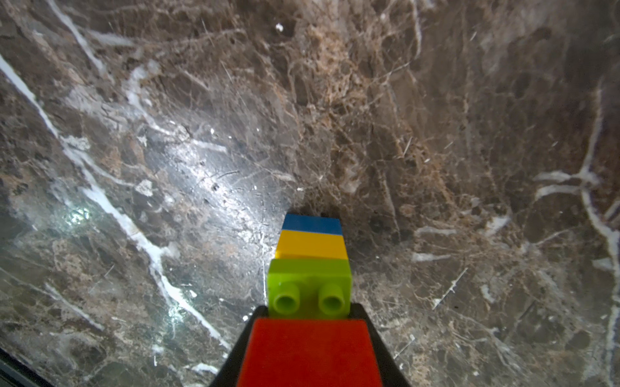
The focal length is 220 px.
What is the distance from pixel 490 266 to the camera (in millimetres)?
136

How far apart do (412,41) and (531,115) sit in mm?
72

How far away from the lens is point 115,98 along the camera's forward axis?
0.112 metres

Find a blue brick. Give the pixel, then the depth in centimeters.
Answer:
[312, 223], 11.9 centimeters

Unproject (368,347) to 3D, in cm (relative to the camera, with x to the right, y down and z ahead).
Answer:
(1.7, 4.1, 6.1)

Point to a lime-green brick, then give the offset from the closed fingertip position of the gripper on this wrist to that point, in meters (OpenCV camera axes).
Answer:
(308, 274), offset (-0.001, -0.022, -0.013)

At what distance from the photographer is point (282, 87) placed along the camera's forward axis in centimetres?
10.9

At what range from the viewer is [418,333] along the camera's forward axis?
153 mm

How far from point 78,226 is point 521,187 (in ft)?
0.866

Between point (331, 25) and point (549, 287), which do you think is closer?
point (331, 25)

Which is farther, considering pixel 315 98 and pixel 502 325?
pixel 502 325

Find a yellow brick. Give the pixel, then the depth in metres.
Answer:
(311, 244), 0.100 metres

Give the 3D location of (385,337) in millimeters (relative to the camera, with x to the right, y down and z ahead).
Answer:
(54, 96, 154)

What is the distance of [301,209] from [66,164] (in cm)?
13.6

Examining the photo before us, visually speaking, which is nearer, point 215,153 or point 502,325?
point 215,153

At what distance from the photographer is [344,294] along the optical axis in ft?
0.274

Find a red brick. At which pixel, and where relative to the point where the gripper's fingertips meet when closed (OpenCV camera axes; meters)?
[308,352], offset (-0.001, -0.010, -0.036)

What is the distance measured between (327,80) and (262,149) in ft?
0.154

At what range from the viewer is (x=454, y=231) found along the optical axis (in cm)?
13.0

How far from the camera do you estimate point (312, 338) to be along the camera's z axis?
6.3 centimetres

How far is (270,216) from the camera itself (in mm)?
130
